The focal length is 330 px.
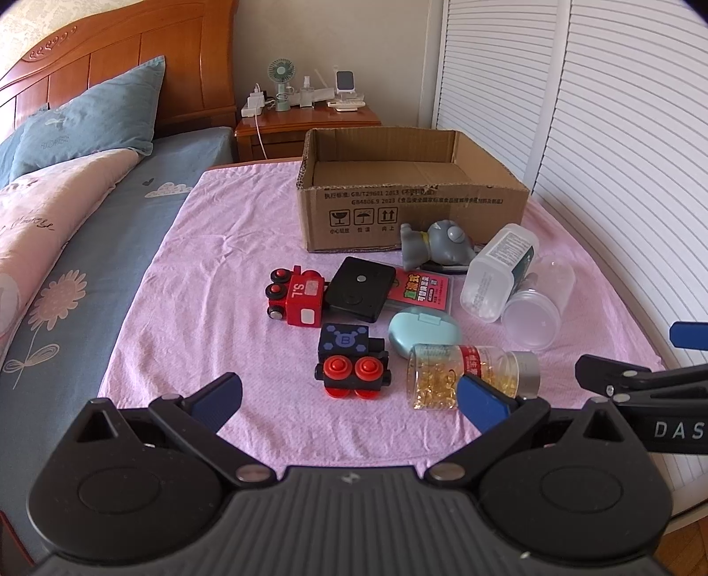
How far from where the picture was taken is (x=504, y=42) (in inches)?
26.42

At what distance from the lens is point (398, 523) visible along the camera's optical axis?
46 millimetres

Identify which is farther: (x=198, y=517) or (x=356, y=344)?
(x=356, y=344)

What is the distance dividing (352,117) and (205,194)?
731 mm

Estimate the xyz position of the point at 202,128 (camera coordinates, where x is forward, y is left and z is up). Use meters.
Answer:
(1.013, 0.544, 0.622)

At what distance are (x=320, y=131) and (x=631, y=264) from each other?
596mm

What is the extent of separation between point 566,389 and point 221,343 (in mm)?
297

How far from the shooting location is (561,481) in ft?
0.158

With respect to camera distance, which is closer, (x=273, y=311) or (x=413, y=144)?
(x=273, y=311)

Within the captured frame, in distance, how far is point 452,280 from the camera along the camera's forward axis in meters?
0.312

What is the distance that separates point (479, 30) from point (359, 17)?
501mm

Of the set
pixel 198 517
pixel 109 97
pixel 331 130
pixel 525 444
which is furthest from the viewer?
pixel 109 97

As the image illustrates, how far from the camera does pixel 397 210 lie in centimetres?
32.0

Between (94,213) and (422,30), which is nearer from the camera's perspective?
(94,213)

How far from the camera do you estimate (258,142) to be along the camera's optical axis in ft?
3.088

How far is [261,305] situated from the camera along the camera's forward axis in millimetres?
298

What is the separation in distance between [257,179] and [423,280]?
1.090 ft

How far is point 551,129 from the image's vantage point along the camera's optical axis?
583mm

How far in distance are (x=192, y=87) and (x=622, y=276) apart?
54.11 inches

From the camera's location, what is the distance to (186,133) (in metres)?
0.982

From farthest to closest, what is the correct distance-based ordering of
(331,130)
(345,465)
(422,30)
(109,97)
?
(422,30), (109,97), (331,130), (345,465)

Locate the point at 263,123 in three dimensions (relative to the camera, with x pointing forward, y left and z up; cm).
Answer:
(94.4, 28.2, 56.4)

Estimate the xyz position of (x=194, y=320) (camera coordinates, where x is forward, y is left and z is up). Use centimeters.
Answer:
(28.4, 14.5, -2.1)
